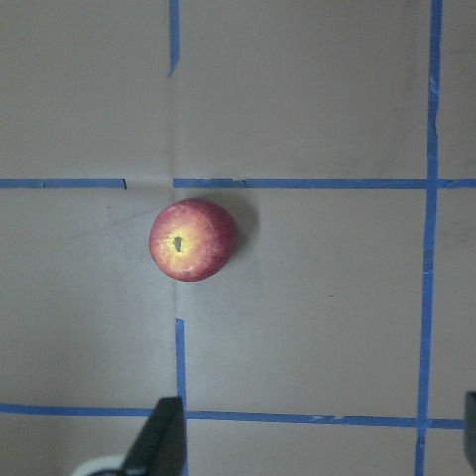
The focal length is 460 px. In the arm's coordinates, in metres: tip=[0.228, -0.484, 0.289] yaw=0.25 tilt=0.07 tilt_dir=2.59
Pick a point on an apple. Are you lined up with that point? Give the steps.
Apple: pixel (193, 232)
Spot straight below the gripper: (317, 282)
Gap right in the picture ≈ -0.104 m
Gap up in the picture ≈ 0.054 m
Picture right, in the arm's axes = (cos(yaw), sin(yaw)) = (cos(0.25), sin(0.25)) = (0.969, 0.247)
Picture up, in the arm's axes = (-sin(yaw), cos(yaw)) = (-0.247, 0.969)
Move = gap right × picture right + gap up × picture up = -0.104 × (0.969, 0.247) + 0.054 × (-0.247, 0.969) = (-0.114, 0.027) m
New position = tip + move = (0.228, -0.484) + (-0.114, 0.027) = (0.114, -0.457) m
Distance to move = √((-0.114)² + 0.027²) = 0.117 m
Lined up (within 0.02 m)? 0.117 ≥ 0.02, so no
